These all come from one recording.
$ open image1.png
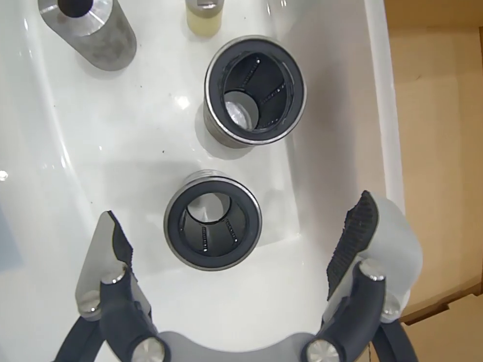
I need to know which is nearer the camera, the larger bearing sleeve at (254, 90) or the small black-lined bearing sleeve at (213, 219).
larger bearing sleeve
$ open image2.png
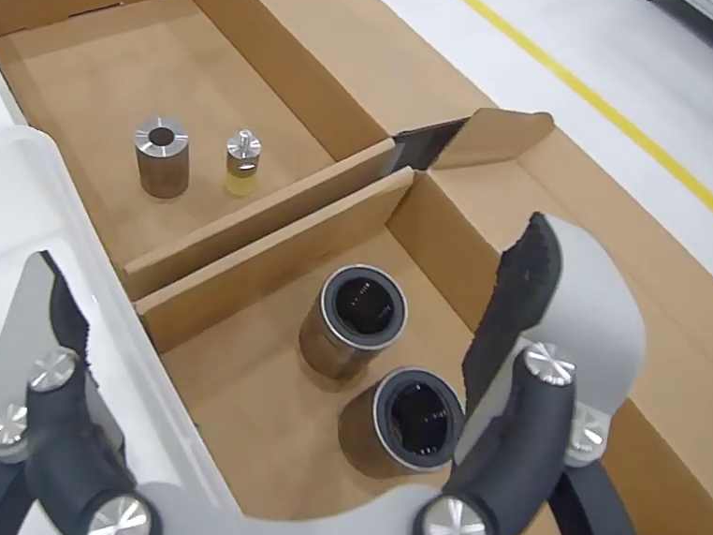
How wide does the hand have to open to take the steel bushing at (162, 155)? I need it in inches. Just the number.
1.4
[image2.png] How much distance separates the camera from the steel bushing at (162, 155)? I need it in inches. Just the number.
12.4
